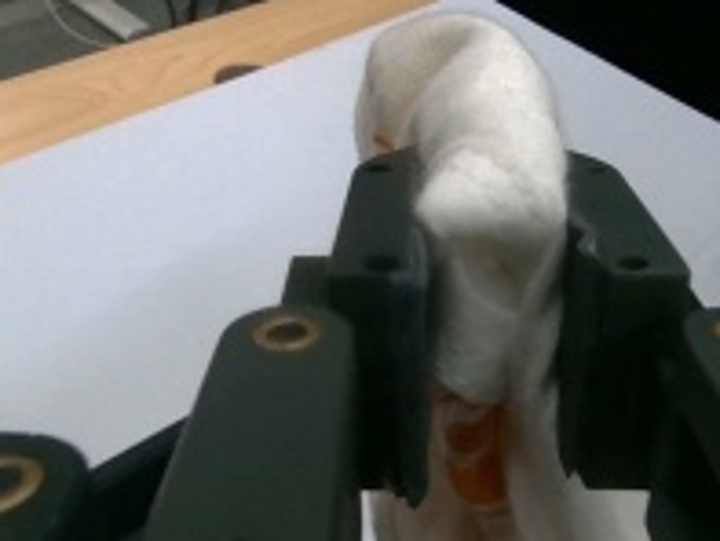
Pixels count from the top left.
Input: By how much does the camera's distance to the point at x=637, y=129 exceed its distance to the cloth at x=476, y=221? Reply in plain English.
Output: The camera's distance to the point at x=637, y=129 is greater than its distance to the cloth at x=476, y=221 by 475 mm.
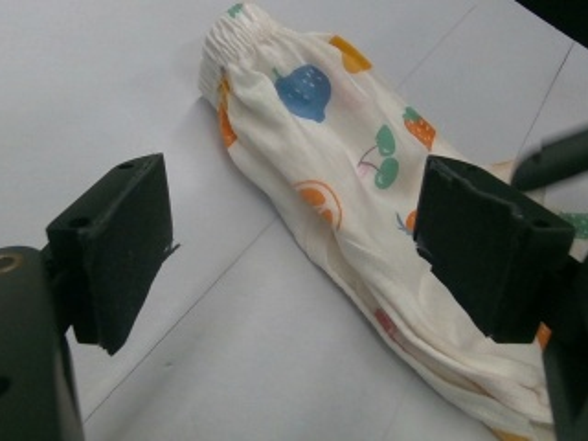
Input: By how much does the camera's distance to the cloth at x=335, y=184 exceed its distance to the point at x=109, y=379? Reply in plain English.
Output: The camera's distance to the cloth at x=335, y=184 is greater than its distance to the point at x=109, y=379 by 44 mm.
